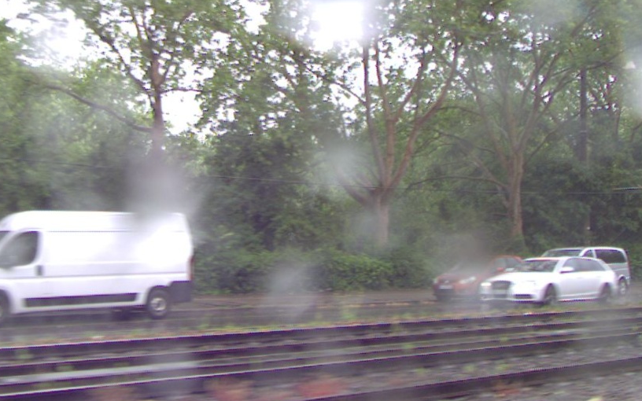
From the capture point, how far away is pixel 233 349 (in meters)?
9.50

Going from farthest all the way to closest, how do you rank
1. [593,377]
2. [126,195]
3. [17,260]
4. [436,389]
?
1. [126,195]
2. [17,260]
3. [593,377]
4. [436,389]

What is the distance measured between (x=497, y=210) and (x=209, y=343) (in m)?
36.9

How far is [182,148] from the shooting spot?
1169 inches

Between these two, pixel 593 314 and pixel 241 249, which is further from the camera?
pixel 241 249

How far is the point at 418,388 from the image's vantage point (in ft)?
25.1

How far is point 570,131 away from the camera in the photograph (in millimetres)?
45055

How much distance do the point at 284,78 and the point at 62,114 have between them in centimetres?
2161

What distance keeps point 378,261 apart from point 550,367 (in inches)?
876

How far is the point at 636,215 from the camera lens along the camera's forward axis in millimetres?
48079

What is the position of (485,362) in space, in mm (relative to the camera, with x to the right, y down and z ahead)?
(1979, 1942, 10003)

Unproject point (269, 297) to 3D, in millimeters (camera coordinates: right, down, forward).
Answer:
(-1571, 2774, 23020)

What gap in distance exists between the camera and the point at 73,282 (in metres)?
16.4

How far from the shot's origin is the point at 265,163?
31032mm

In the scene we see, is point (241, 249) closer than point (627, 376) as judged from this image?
No

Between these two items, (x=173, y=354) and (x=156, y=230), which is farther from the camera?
(x=156, y=230)

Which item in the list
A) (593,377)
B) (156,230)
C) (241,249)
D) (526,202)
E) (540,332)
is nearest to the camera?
(593,377)

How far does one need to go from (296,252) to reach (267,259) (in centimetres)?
128

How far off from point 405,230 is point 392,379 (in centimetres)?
3122

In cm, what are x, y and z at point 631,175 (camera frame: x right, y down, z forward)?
(1545, -115, 4300)

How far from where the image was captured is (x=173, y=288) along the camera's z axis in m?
18.1

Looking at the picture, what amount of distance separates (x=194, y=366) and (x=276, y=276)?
19.7 metres

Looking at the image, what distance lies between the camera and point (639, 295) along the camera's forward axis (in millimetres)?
22435
